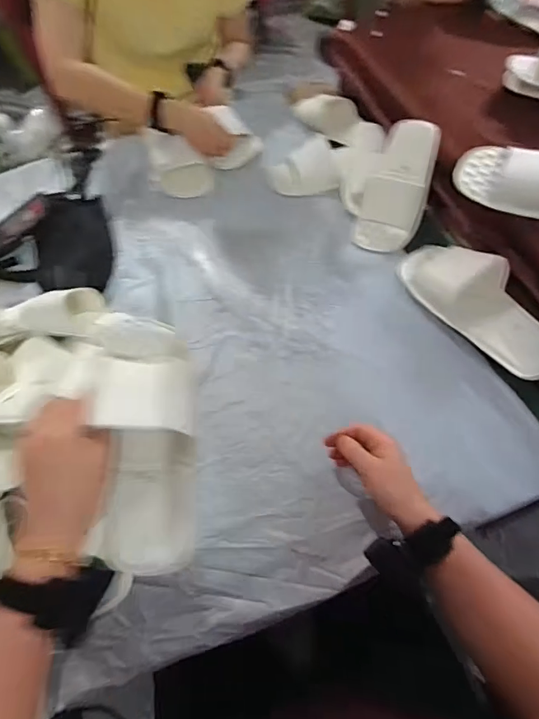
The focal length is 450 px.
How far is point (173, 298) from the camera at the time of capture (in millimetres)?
727

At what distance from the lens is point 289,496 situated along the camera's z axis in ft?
1.825

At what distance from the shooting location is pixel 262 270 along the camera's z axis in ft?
2.428

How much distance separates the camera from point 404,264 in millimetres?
722

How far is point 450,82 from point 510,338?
0.508m

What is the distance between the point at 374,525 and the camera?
545mm

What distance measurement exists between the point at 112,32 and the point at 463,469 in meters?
1.041

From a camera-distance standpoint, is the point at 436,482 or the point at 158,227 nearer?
the point at 436,482

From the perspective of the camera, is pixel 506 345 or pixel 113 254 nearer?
pixel 506 345

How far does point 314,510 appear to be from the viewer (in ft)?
1.781

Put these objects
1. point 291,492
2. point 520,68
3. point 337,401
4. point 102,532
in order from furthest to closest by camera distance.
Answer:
point 520,68, point 337,401, point 291,492, point 102,532

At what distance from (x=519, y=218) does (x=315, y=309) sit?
31.4 cm

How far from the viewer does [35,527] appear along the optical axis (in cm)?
35.6

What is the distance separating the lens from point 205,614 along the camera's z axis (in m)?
0.509

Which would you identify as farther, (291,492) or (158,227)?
(158,227)

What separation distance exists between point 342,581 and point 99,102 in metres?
0.850

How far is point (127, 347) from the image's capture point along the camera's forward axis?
0.459 m

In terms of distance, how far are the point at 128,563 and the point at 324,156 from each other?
74.3cm

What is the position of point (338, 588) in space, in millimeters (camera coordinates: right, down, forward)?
(81, 266, 505)

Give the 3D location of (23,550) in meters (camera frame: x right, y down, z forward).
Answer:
(-0.196, 0.153, 0.348)

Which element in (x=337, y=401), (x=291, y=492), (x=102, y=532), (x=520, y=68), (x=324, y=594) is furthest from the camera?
(x=520, y=68)

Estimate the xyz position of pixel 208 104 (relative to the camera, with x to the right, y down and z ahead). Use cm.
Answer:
(-12.2, -50.9, 91.9)

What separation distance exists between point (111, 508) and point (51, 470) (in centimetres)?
7.0
